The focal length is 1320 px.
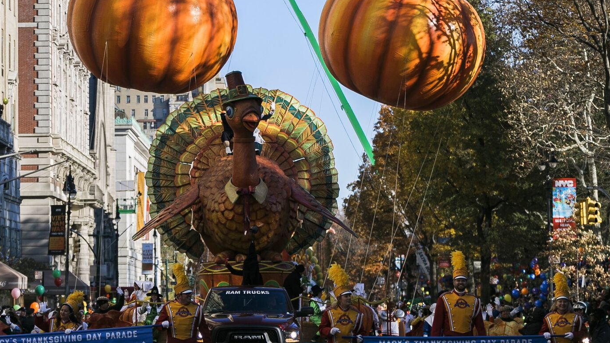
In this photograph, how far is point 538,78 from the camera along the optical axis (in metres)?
42.7

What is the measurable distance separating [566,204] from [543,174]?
33.5 feet

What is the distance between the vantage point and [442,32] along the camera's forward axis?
18.0 metres

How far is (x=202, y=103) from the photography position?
28.6m

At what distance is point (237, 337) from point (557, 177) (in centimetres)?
3797

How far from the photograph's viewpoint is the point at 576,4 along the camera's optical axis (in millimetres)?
29368

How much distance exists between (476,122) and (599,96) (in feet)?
29.6

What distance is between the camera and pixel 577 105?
145ft

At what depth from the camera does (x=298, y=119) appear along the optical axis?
28.8 meters

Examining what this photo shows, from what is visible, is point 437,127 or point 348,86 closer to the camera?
point 348,86

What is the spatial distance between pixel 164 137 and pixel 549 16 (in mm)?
9126

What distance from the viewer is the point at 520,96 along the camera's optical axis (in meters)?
44.1

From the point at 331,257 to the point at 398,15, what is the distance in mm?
11835

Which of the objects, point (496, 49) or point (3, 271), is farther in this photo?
point (496, 49)

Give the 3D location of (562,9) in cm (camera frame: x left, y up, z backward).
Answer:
(-591, 371, -3020)

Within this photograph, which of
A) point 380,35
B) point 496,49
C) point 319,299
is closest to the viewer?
point 380,35

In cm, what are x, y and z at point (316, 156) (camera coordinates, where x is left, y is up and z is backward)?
(-24, 33, -2837)

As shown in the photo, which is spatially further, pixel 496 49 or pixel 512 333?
pixel 496 49

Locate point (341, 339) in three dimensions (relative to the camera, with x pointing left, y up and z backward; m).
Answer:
(-0.49, -2.27, -17.85)

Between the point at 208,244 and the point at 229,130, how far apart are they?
4034 millimetres

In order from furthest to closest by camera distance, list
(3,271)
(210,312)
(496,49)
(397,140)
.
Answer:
1. (397,140)
2. (496,49)
3. (3,271)
4. (210,312)

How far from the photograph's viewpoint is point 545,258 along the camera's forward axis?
192 ft

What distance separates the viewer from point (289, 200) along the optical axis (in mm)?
25808
